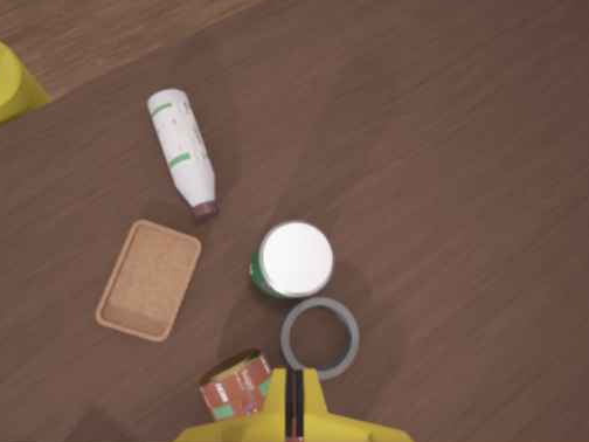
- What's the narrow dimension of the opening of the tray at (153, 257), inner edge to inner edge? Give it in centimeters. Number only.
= 7.1
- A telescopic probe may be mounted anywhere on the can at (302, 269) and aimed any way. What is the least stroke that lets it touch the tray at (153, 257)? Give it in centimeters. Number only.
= 6.0
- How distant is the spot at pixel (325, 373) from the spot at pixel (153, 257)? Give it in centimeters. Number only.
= 23.9
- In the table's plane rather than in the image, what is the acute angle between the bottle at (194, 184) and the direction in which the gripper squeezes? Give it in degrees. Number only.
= 69
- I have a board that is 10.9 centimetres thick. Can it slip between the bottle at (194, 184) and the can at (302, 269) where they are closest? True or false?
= false
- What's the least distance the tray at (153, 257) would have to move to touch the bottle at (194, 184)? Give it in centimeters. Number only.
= 1.9
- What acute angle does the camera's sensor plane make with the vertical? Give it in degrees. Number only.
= 73
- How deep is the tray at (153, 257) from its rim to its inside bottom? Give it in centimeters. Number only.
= 0.9
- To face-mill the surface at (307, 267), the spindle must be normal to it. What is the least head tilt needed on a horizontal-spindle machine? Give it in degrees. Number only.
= 90
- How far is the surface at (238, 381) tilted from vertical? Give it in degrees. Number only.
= 86
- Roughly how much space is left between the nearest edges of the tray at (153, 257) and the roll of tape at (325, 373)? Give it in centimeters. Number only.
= 11.8
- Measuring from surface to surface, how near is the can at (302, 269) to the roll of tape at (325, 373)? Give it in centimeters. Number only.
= 1.1
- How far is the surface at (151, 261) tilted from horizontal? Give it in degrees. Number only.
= 0
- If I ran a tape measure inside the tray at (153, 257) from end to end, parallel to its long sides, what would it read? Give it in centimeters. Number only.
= 11.4
